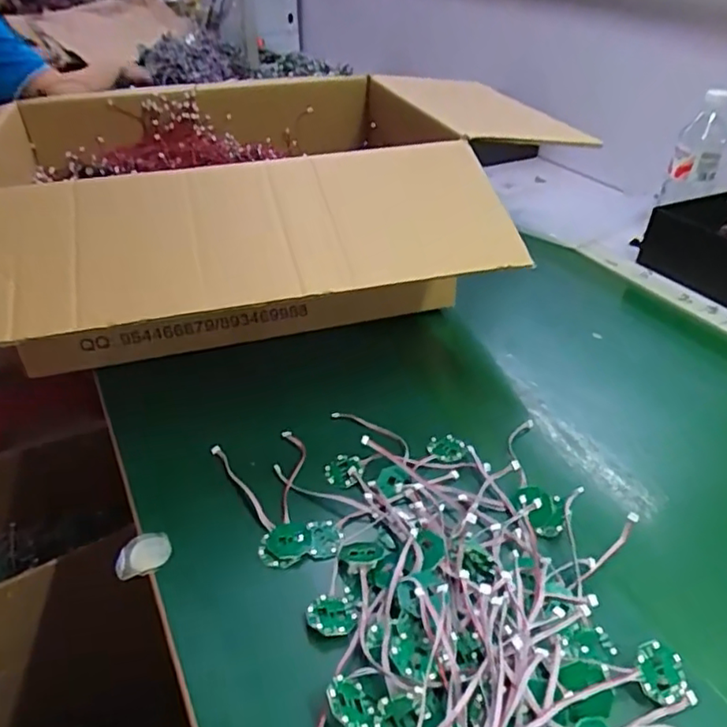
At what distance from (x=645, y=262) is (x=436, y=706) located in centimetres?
74.1

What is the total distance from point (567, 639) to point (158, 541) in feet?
1.020

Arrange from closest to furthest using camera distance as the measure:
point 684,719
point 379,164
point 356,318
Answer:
point 684,719, point 379,164, point 356,318

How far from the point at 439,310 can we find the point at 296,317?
0.613ft

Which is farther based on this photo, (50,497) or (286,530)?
(50,497)

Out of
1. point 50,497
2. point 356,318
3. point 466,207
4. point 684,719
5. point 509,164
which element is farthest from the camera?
point 509,164

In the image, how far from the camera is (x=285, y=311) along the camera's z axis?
0.687 metres

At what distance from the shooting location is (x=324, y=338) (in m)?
0.740

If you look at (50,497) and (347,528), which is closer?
(347,528)

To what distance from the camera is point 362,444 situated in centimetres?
53.7

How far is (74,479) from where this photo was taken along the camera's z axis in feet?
3.574

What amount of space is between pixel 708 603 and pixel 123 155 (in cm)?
108.4

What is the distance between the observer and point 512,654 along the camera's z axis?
374mm

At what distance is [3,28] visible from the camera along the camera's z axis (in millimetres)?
1482

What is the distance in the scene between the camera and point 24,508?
1.097 m

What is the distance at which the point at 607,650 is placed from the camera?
403 mm

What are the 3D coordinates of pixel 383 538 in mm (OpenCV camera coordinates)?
(16, 140, 482)

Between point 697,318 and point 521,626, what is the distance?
54.6cm

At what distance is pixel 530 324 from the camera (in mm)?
768

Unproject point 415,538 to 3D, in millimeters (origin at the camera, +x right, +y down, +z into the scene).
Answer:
(38, 130, 446)

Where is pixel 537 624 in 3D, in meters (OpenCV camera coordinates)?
(0.114, 0.170, 0.394)

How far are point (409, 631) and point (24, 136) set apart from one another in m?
0.927

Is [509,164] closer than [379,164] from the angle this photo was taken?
No
